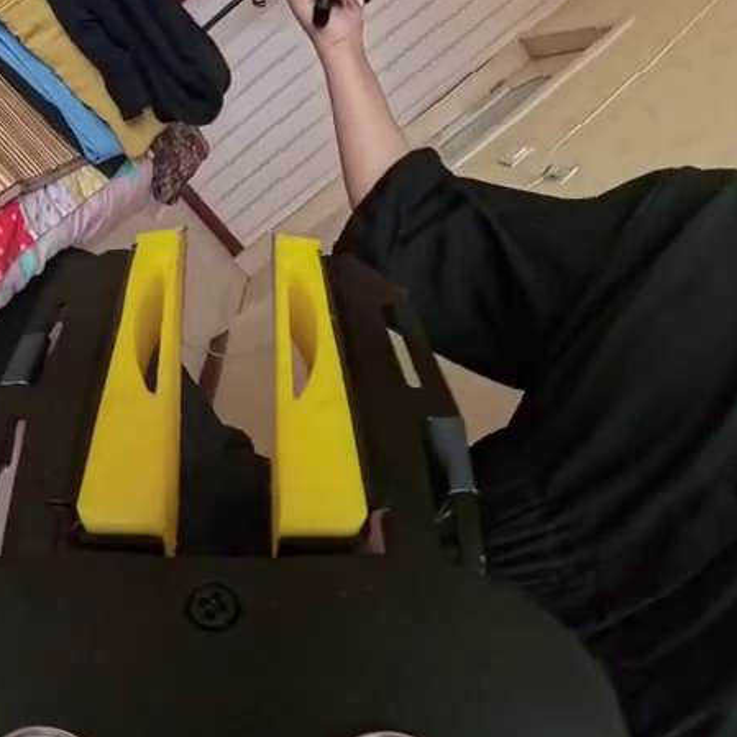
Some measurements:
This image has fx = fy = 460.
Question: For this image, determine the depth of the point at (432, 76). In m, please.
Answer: Roughly 2.53 m

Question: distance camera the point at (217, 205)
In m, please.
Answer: Roughly 2.64 m

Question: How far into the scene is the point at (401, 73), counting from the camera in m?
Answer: Roughly 2.47 m

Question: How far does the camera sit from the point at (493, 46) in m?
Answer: Roughly 2.52 m

